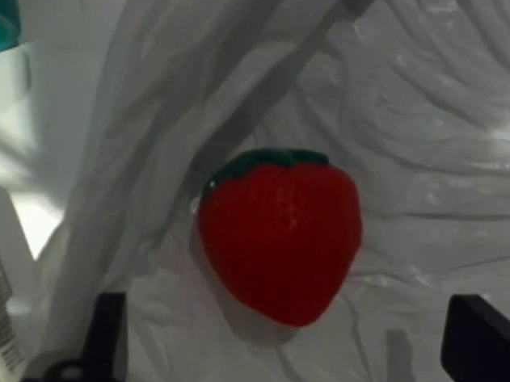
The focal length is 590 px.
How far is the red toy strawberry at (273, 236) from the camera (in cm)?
16.4
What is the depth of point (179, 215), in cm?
18.9
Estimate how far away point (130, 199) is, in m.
0.186
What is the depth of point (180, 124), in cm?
18.2
